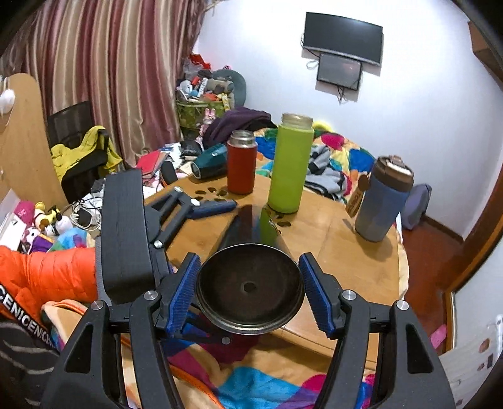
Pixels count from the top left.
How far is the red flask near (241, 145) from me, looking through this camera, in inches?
About 14.0 inches
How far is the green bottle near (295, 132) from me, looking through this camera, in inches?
About 11.1 inches
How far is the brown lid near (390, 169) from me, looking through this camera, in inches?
About 9.4 inches
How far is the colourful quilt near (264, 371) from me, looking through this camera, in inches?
About 7.0 inches
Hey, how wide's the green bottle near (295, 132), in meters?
About 0.059 meters
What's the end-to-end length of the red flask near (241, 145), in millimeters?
About 133 millimeters
